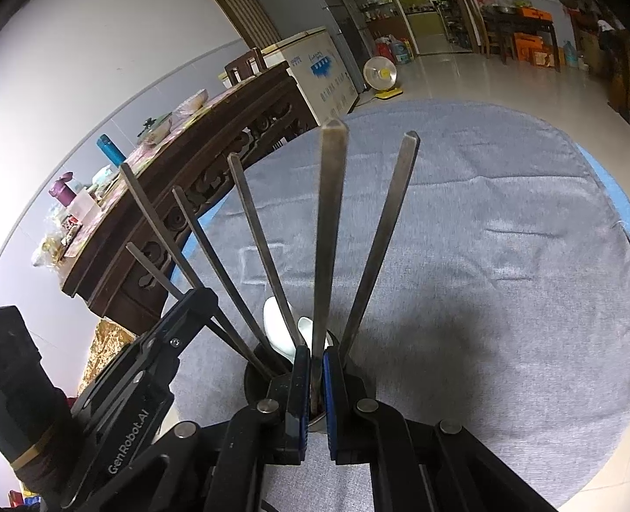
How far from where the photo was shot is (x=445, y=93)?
6.869 feet

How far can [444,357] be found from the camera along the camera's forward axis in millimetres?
230

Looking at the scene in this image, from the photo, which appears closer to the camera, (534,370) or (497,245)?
(534,370)

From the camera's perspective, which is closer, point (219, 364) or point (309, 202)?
point (219, 364)

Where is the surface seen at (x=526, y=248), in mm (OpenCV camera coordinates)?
(259, -17, 253)

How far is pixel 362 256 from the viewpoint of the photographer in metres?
0.354

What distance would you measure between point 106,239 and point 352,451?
24.64 inches

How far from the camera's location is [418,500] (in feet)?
0.113

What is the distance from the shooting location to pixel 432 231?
0.332 meters

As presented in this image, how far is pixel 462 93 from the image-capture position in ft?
6.501

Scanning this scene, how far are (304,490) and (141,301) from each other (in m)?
0.533

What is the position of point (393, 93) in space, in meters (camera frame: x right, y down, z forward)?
(0.829, -1.770, 2.416)

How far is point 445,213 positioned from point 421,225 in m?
0.041

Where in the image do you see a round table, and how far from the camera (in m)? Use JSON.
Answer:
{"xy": [505, 281], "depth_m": 0.245}

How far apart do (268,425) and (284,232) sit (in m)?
0.405

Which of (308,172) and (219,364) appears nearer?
(219,364)

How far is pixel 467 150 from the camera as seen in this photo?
40.7cm

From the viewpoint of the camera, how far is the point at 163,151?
0.569m
